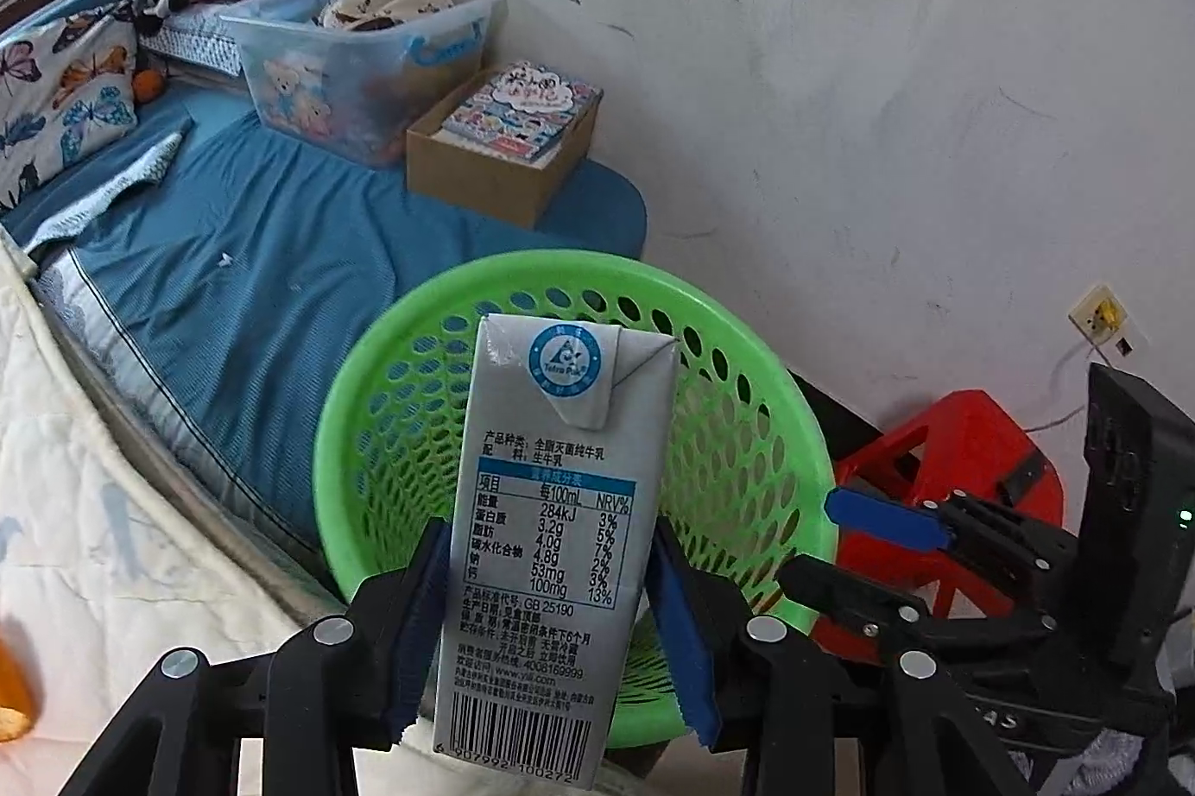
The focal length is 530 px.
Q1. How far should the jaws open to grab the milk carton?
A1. about 4.0 cm

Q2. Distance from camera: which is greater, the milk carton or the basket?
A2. the basket

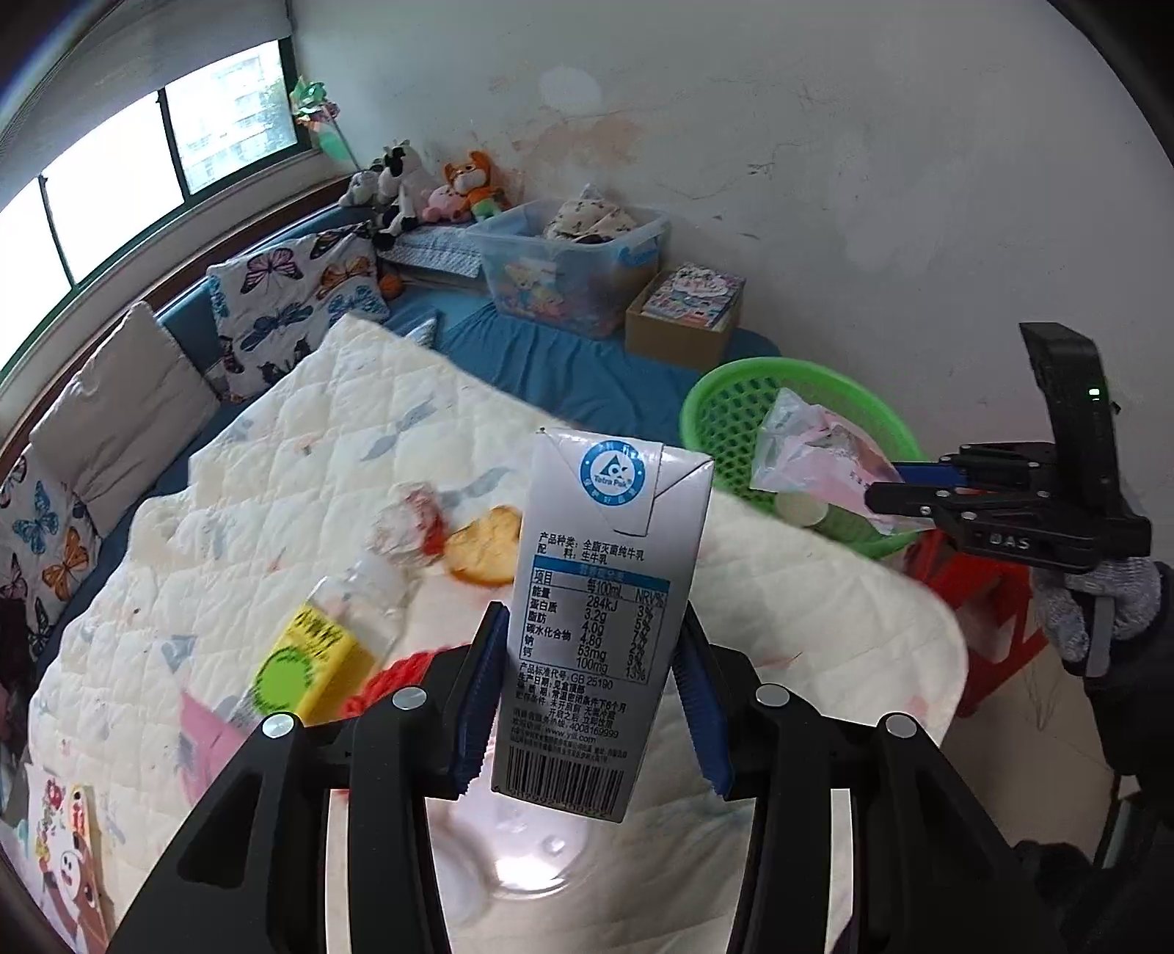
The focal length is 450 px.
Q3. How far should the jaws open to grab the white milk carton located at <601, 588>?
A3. about 4.0 cm

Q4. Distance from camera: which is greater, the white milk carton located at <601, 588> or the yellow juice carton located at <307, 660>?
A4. the yellow juice carton

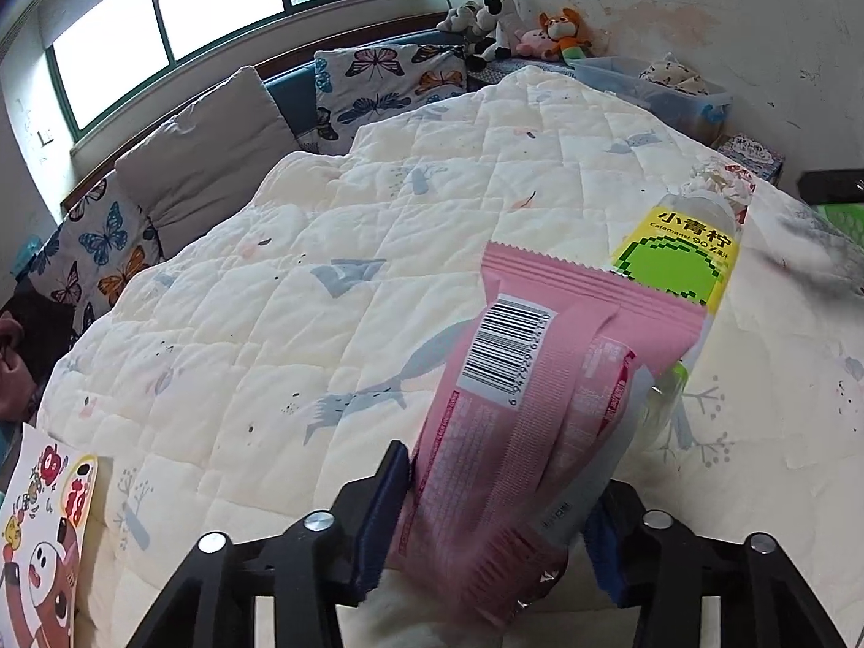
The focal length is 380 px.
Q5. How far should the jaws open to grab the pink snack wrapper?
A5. about 5.4 cm

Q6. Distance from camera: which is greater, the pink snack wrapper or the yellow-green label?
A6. the yellow-green label

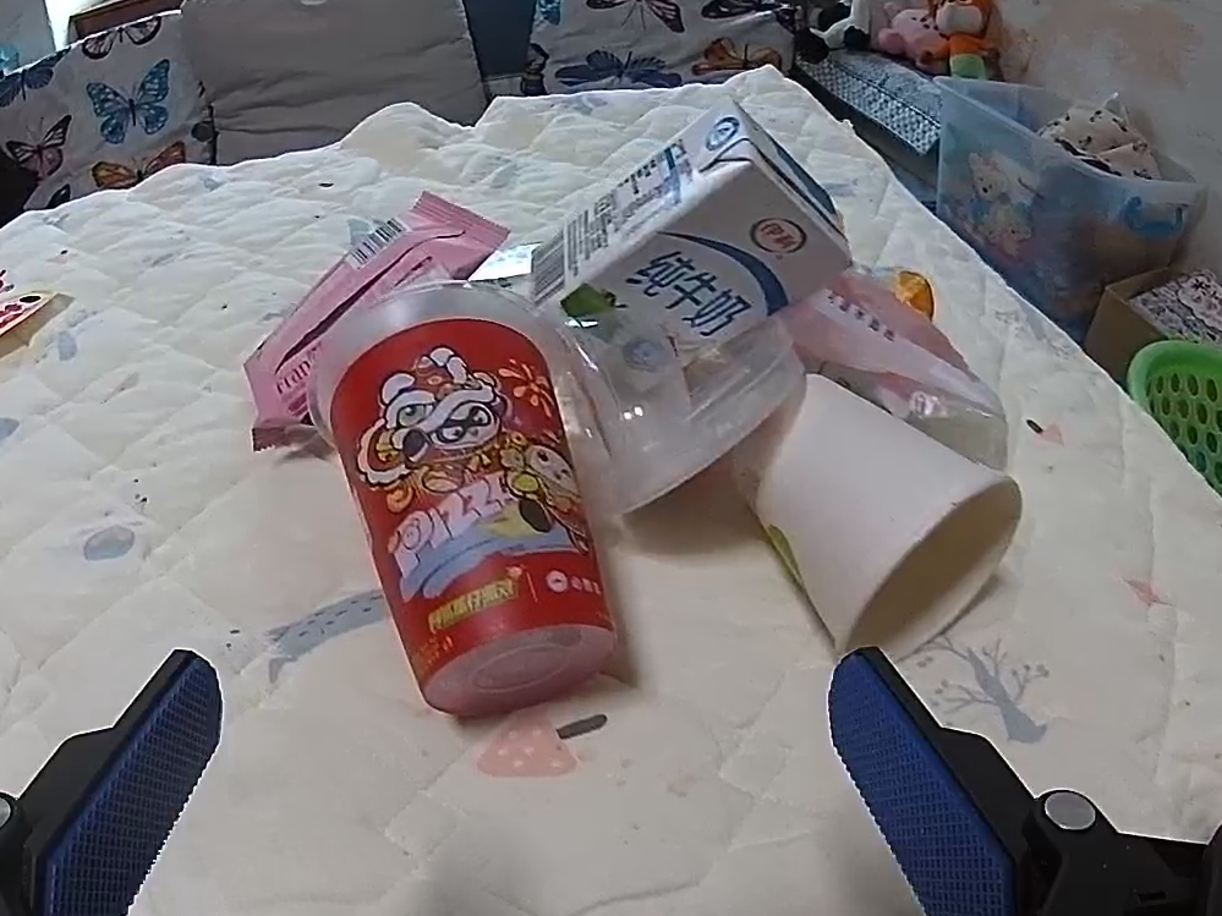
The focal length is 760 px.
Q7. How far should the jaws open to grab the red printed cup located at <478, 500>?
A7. about 6.3 cm

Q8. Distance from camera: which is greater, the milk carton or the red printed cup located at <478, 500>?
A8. the milk carton

